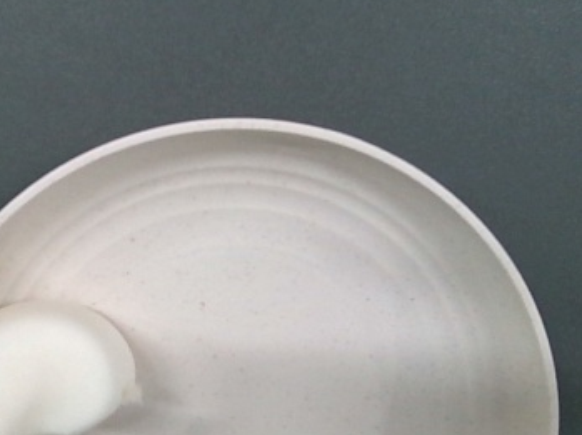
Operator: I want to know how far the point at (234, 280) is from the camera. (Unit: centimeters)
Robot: About 21.0 centimeters.
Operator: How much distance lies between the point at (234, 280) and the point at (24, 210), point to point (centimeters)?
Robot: Estimated: 7.0 centimeters.
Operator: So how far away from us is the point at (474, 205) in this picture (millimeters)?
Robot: Maybe 222 millimeters.
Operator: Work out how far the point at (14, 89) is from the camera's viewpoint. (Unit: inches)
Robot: The depth is 7.8 inches.
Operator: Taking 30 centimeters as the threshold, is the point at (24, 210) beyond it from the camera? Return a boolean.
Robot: false
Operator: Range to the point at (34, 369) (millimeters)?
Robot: It's 171 millimeters away.
